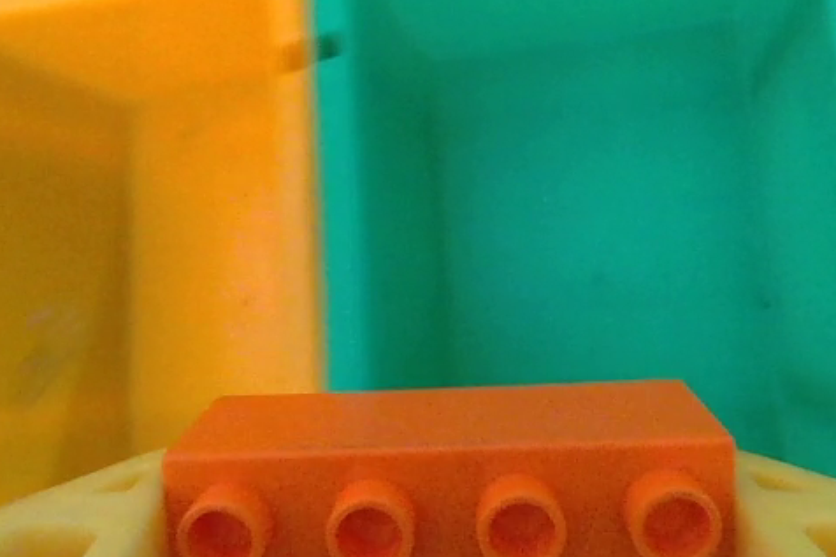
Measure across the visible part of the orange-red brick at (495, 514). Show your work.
Actual span ≈ 6.1 cm
Edge pixels: (165, 514), (736, 514)
Apparent span = 736 − 165 = 571 px
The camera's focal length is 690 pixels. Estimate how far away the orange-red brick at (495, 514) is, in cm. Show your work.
Depth = focal length × actual span ÷ apparent span = 690 × 6.1 ÷ 571 = 7.4 cm
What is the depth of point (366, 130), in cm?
16.2
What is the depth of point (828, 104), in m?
0.14
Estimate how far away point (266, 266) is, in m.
0.24
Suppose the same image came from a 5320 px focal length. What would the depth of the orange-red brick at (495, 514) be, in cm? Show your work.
Depth = focal length × actual span ÷ apparent span = 5320 × 6.1 ÷ 571 = 56.8 cm
